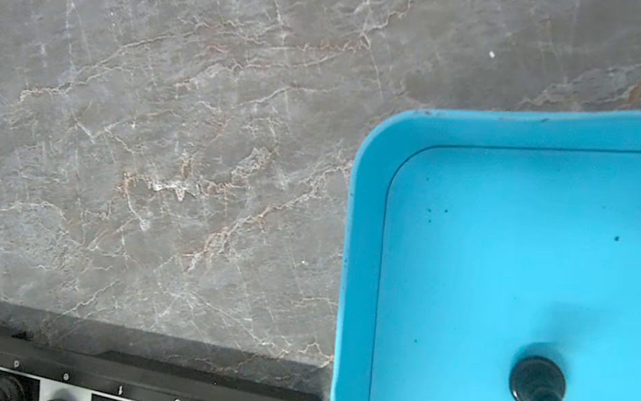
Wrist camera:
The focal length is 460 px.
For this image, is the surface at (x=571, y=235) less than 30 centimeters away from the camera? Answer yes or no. Yes.
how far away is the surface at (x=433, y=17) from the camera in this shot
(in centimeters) 19.3 centimeters.
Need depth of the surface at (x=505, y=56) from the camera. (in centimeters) 18.2 centimeters.
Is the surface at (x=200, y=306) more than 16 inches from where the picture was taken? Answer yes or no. No.
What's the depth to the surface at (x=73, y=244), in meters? 0.247 meters.
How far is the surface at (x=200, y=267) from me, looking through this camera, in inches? 8.7 inches.
